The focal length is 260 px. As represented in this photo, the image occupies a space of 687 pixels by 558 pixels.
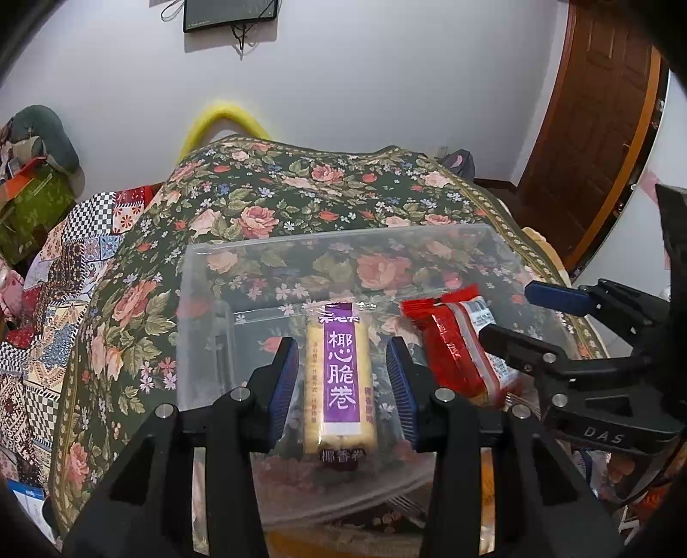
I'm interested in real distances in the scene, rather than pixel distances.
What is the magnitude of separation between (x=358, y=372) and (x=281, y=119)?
1.27m

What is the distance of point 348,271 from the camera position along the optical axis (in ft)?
0.68

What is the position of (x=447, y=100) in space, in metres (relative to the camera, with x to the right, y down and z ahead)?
(0.594, -1.025, 1.191)

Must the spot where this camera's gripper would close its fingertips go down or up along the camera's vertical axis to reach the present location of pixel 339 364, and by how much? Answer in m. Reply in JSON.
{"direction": "down", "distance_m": 0.021}

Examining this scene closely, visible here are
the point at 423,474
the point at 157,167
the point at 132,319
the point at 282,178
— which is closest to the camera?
the point at 423,474

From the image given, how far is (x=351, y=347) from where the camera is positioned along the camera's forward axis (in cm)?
17.2

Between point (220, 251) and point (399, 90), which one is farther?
point (399, 90)

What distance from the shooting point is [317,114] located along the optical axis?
1116 millimetres

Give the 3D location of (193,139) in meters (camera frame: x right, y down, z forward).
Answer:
(-0.713, -0.651, 0.970)

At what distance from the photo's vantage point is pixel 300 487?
126 millimetres

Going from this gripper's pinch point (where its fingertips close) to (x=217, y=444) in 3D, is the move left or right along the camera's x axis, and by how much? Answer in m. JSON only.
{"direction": "left", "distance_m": 0.032}

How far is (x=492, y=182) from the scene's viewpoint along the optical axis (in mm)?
1787

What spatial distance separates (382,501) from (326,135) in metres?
1.40

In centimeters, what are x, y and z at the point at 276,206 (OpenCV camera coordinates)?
(-8.5, -8.9, 31.4)

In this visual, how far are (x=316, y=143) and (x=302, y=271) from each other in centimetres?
125.3

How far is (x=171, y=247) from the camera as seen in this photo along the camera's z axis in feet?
0.85

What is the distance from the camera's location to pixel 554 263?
0.33 metres

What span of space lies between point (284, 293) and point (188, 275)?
8.8 cm

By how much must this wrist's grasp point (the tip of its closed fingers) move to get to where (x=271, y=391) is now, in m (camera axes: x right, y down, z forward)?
(-0.023, 0.002, -0.053)

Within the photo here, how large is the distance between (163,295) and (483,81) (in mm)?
1818

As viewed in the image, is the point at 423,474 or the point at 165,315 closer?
the point at 423,474

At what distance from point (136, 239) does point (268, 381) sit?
0.35 m

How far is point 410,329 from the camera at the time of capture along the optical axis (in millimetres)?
217

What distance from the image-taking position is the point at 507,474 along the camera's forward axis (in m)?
0.05

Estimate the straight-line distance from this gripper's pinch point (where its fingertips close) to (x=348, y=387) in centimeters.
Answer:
4.0

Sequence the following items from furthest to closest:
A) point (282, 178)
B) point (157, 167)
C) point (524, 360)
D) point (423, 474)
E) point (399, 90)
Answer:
point (399, 90) → point (157, 167) → point (282, 178) → point (423, 474) → point (524, 360)
